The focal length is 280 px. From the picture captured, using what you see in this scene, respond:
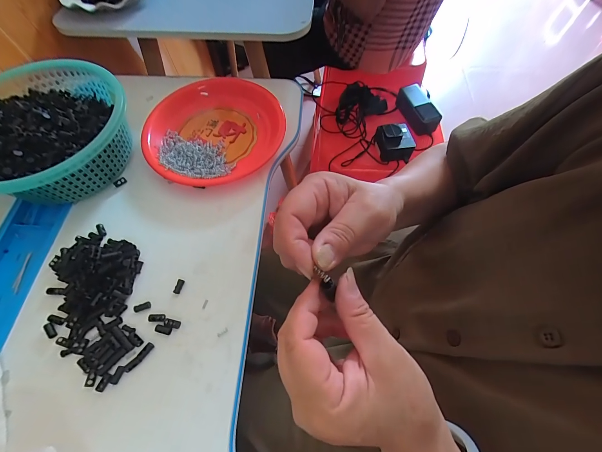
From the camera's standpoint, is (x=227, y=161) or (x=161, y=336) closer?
(x=161, y=336)

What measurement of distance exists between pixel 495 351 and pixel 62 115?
625 mm

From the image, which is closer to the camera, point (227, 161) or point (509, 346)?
point (509, 346)

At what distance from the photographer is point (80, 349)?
335 mm

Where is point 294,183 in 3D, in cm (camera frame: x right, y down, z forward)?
(-2.5, -15.4, 99.8)

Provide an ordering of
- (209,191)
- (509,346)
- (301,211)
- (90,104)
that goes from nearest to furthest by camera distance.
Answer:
(301,211) < (509,346) < (209,191) < (90,104)

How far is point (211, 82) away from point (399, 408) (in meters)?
0.54

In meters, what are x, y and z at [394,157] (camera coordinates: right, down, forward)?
(0.233, -0.170, 0.688)

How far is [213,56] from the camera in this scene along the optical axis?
5.876 ft

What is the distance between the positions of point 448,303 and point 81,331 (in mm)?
423

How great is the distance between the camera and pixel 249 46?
625mm

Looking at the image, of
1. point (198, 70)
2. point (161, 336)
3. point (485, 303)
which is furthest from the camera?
point (198, 70)

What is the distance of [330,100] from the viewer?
946mm

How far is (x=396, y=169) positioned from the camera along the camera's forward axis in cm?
69.9

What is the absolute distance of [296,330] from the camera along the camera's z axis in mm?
157

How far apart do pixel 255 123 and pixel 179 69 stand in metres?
0.94

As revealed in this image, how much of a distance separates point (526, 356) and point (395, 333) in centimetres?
13.0

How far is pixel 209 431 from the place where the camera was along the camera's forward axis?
298 mm

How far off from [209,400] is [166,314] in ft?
0.37

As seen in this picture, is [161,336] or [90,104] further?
[90,104]

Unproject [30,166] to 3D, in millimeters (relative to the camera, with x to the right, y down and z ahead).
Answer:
(-368, -80, 378)

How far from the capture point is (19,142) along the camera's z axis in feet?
1.26

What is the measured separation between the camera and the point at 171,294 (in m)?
0.36
